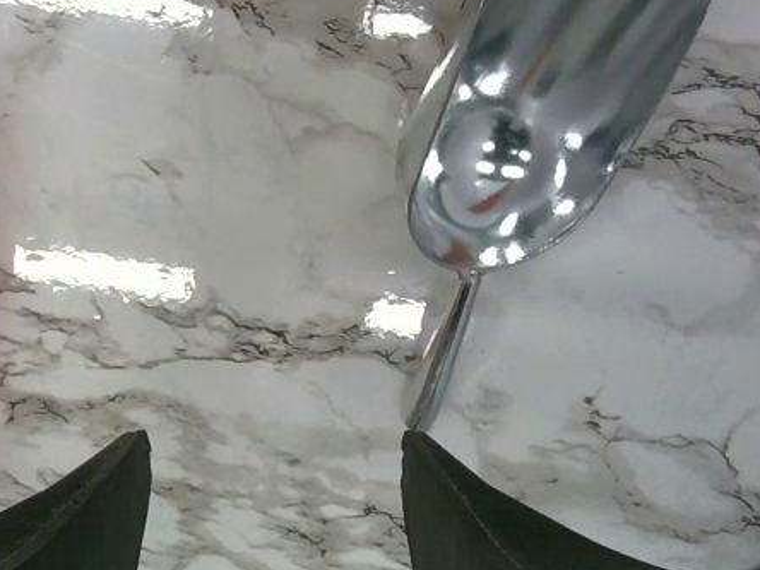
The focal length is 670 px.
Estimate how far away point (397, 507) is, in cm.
26.5
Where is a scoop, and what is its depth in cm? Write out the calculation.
Location: (550, 81)
Edge pixels: (417, 104), (596, 202)
Span in pixels = √((596 − 417)² + (202 − 104)²) = 204 px
True span ≈ 5.7 cm
Distance from the camera = focal length × true span / span in pixels = 670 × 5.7 / 204 = 18.7 cm
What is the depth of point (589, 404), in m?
0.240
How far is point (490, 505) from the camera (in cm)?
9.8
